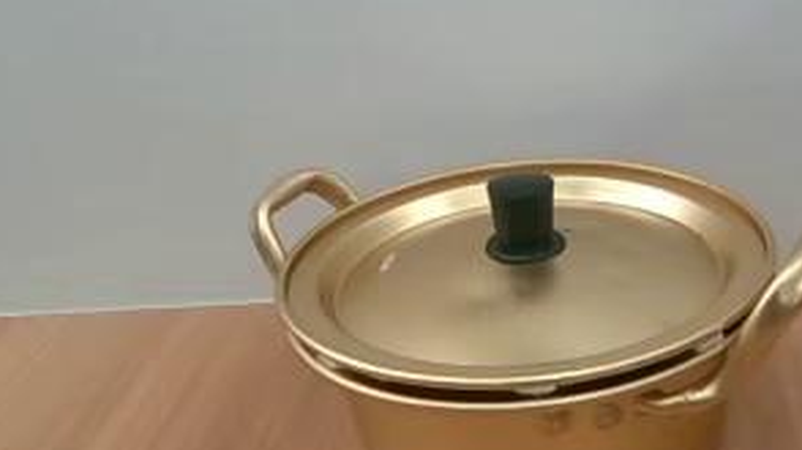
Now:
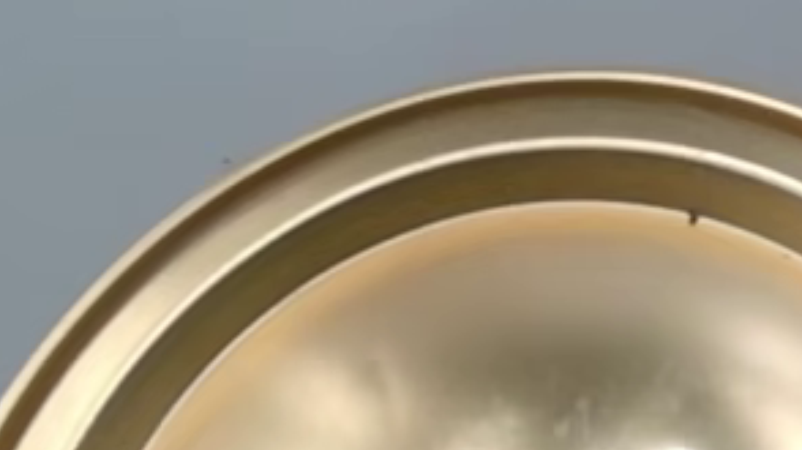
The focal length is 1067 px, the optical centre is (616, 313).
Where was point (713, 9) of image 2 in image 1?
out of view
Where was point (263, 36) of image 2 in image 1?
out of view
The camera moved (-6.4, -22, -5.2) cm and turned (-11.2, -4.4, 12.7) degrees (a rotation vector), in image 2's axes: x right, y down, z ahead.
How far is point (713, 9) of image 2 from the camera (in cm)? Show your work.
Same point in image 1: out of view, so can't triangulate
Estimated depth: about 35.7 cm
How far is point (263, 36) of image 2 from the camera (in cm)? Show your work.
Same point in image 1: out of view, so can't triangulate
Estimated depth: about 34.8 cm
